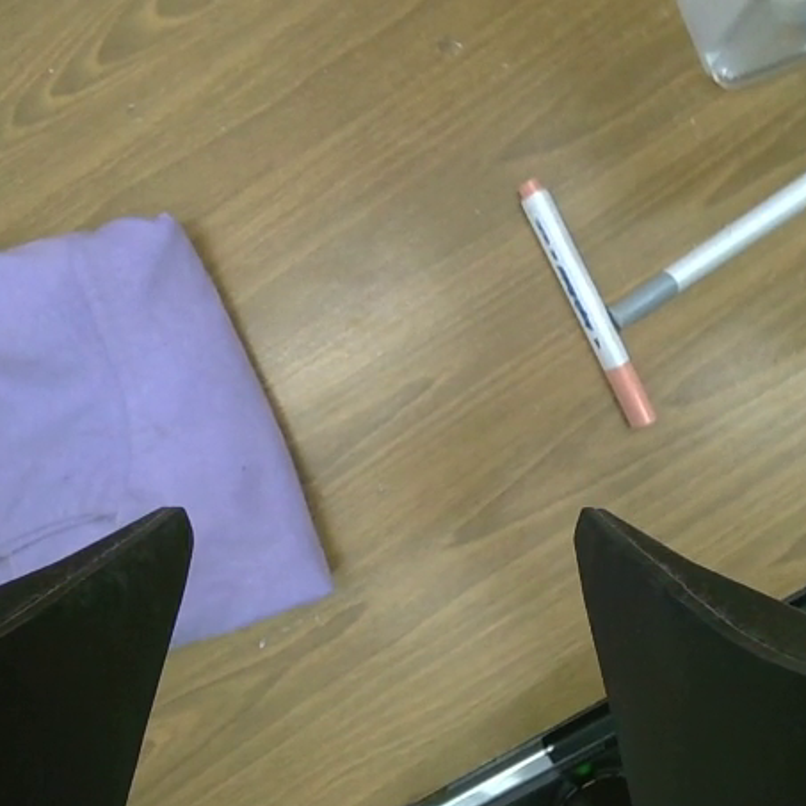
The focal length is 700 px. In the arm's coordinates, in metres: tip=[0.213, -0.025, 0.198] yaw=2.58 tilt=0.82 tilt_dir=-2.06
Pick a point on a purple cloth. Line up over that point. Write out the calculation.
Purple cloth: at (43, 392)
Where the gripper would land: (426, 452)
Offset right in the picture ≈ -0.166 m
Offset up in the picture ≈ 0.029 m
Picture right, in the arm's axes = (cos(yaw), sin(yaw)) = (cos(2.58), sin(2.58)) = (-0.846, 0.533)
Picture up, in the arm's axes = (-sin(yaw), cos(yaw)) = (-0.533, -0.846)
Move = offset right × picture right + offset up × picture up = -0.166 × (-0.846, 0.533) + 0.029 × (-0.533, -0.846) = (0.125, -0.113) m
New position = tip + move = (0.213, -0.025) + (0.125, -0.113) = (0.338, -0.138) m
Length of the move = √(0.125² + (-0.113)²) = 0.169 m
Lined up before moving (within 0.02 m)? 0.169 ≥ 0.02, so no
